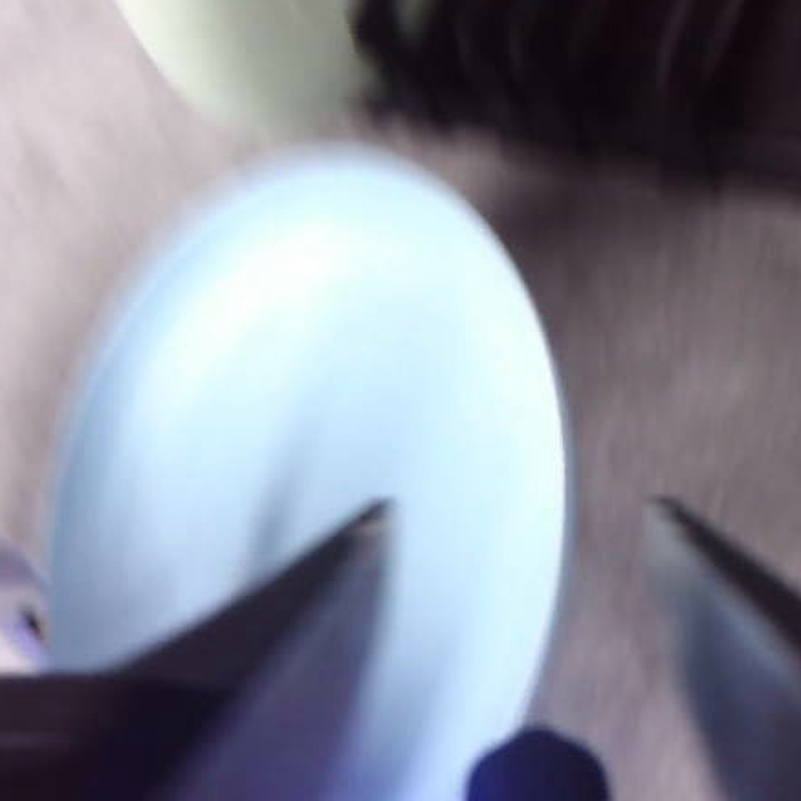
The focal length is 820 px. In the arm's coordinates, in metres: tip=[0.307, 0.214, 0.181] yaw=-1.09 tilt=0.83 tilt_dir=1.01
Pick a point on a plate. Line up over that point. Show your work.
Plate: pixel (310, 473)
Where the gripper would land: (769, 578)
Gap right in the image: about -0.125 m
Gap up in the image: about 0.030 m
Image right, in the arm's axes = (cos(yaw), sin(yaw)) = (cos(-1.09), sin(-1.09)) = (0.462, -0.887)
Image up, in the arm's axes = (-sin(yaw), cos(yaw)) = (0.887, 0.462)
Move = gap right * image right + gap up * image up = -0.125 * (0.462, -0.887) + 0.030 * (0.887, 0.462) = (-0.031, 0.125) m
Goal = tip + move = (0.307, 0.214) + (-0.031, 0.125) = (0.276, 0.339) m
Distance to move = sqrt((-0.031)^2 + 0.125^2) = 0.129 m
Lined up before moving (within 0.02 m)? 0.129 >= 0.02, so no
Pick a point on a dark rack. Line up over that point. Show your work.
Dark rack: pixel (620, 50)
Where the gripper would land: (769, 578)
Gap right in the image: about -0.034 m
Gap up in the image: about 0.205 m
Image right, in the arm's axes = (cos(yaw), sin(yaw)) = (cos(-1.09), sin(-1.09)) = (0.462, -0.887)
Image up, in the arm's axes = (-sin(yaw), cos(yaw)) = (0.887, 0.462)
Move = gap right * image right + gap up * image up = -0.034 * (0.462, -0.887) + 0.205 * (0.887, 0.462) = (0.166, 0.125) m
Goal = tip + move = (0.307, 0.214) + (0.166, 0.125) = (0.473, 0.339) m
Distance to move = sqrt(0.166^2 + 0.125^2) = 0.208 m
Lined up before moving (within 0.02 m)? 0.208 >= 0.02, so no
